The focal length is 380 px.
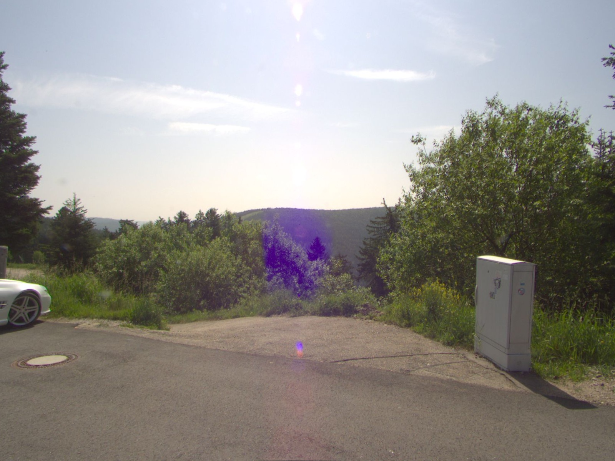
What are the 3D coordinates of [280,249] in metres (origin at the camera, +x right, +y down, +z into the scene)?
(-1.39, 0.93, 19.18)

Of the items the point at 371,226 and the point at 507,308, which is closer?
the point at 507,308

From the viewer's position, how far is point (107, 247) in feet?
86.3

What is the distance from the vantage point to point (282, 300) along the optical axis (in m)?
9.47

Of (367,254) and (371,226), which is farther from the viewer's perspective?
(371,226)

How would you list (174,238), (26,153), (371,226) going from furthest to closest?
(371,226), (174,238), (26,153)

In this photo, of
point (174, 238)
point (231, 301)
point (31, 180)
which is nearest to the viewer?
point (231, 301)

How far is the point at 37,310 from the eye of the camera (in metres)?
7.01

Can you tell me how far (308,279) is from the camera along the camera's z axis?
62.3 feet

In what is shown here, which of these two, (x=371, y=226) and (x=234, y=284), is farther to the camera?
(x=371, y=226)

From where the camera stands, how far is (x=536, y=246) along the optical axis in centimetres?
1016

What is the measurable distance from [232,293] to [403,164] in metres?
8.25

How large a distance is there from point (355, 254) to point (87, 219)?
38.5 metres

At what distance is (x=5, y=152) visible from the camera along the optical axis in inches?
639

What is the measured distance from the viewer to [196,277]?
16.3 m

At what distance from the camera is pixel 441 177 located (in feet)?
36.9

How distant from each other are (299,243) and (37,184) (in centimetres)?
1335

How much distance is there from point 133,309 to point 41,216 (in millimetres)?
14552

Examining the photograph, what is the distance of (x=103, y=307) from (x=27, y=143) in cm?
1375

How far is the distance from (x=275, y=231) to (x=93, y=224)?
17740 millimetres

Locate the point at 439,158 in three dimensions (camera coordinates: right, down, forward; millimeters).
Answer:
(3520, -1850, 10233)

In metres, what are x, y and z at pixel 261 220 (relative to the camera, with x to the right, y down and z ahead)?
(-2.38, -0.48, 19.54)

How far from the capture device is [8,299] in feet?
21.3
